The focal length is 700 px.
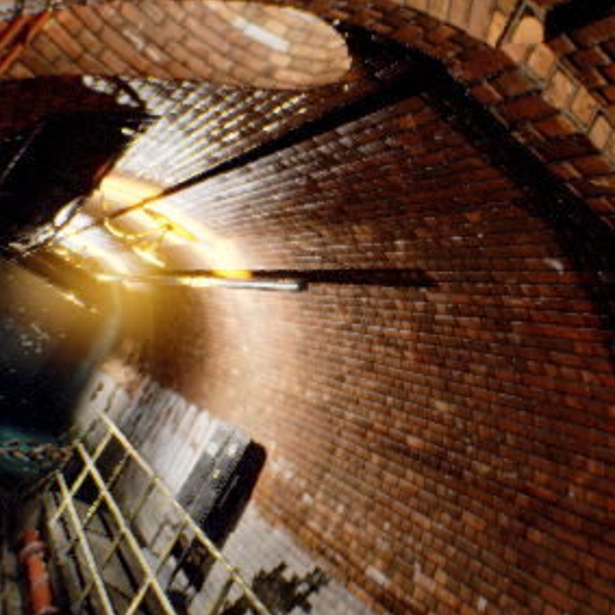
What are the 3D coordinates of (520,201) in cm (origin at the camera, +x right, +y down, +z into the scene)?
(119, -59, 369)

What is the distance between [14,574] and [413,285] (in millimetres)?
6971

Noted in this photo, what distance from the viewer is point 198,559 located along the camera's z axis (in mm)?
8768

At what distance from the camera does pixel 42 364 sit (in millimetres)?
24380

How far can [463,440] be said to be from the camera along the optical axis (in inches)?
209

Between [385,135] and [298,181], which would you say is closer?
[385,135]

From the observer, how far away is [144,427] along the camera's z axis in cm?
1364

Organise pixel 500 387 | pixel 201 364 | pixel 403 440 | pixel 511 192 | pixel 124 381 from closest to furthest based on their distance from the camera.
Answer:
1. pixel 511 192
2. pixel 500 387
3. pixel 403 440
4. pixel 201 364
5. pixel 124 381

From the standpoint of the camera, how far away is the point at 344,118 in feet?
12.7

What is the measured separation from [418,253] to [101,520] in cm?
715

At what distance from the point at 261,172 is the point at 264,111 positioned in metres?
0.98

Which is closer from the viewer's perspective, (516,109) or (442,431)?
(516,109)

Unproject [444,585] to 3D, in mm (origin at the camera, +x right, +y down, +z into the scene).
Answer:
(1031, 2012, 5080)

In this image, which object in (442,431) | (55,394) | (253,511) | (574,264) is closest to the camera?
(574,264)

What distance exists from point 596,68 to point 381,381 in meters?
4.49

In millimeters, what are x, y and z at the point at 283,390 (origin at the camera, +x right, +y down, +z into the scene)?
(-220, 991, 8778)

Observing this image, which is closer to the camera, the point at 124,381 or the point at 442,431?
the point at 442,431

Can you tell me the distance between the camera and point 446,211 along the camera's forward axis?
14.3 feet

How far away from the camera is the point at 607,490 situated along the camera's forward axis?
13.0 ft

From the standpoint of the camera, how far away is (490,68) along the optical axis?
2416mm

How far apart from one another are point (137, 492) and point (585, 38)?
11.1 m

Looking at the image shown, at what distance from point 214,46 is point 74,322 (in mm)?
21778

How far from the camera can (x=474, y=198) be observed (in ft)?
12.4
